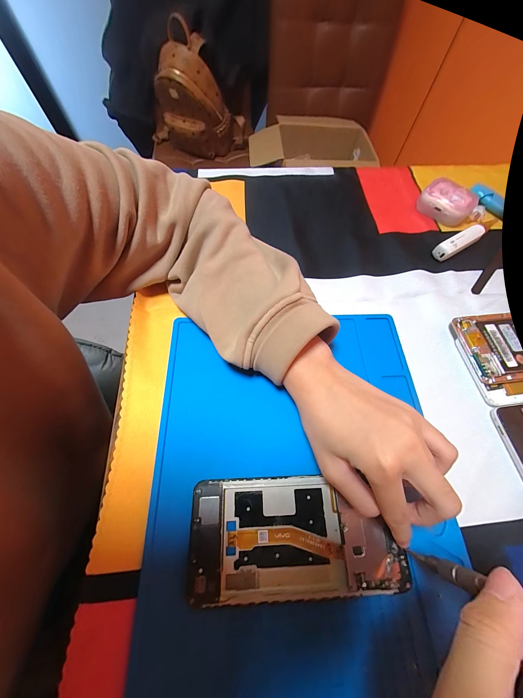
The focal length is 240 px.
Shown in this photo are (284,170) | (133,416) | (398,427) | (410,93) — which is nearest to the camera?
(398,427)

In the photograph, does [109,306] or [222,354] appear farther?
[109,306]

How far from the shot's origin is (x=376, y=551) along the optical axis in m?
0.17

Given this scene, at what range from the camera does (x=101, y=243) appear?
200 millimetres

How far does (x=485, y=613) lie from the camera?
0.10m

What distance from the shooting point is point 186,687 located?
144 mm

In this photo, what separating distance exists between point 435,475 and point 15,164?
303 mm

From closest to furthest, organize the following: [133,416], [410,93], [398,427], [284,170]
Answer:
[398,427], [133,416], [284,170], [410,93]

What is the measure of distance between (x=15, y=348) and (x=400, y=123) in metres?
1.46

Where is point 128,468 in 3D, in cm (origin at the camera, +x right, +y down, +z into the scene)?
(-10.7, 9.6, 19.3)

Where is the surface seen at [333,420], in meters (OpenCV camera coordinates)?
(0.050, 0.049, 0.166)

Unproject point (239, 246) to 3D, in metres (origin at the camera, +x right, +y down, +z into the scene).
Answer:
(-0.020, -0.093, 0.219)

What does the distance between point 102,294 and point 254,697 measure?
1.065 feet

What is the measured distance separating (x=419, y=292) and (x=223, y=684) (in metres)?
0.36

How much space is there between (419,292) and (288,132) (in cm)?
88.1

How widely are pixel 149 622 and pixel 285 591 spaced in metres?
0.09

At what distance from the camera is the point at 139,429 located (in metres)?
0.20

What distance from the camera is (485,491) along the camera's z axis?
19.3 centimetres

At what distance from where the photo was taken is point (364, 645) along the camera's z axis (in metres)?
0.15

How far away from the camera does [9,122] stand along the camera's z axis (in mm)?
141

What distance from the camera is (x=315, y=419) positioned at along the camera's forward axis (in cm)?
17.5

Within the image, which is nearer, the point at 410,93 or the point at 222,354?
the point at 222,354

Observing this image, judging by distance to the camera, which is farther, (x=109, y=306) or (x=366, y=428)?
(x=109, y=306)
